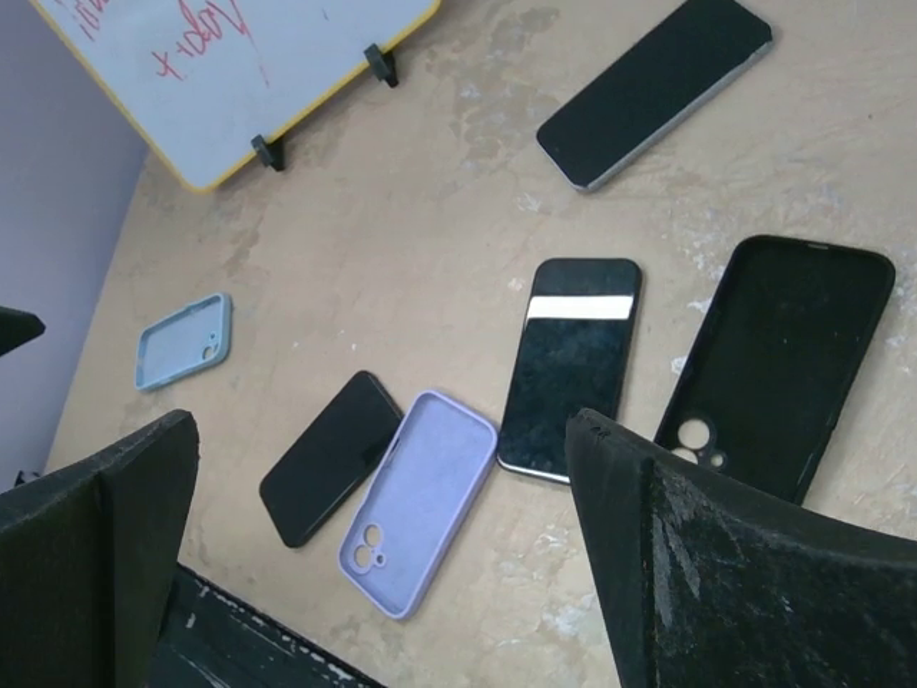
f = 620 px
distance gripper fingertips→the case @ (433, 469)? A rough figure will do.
I estimate 12 inches.
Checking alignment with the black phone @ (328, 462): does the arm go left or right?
That's left.
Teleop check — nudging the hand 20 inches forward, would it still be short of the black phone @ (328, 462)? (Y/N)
N
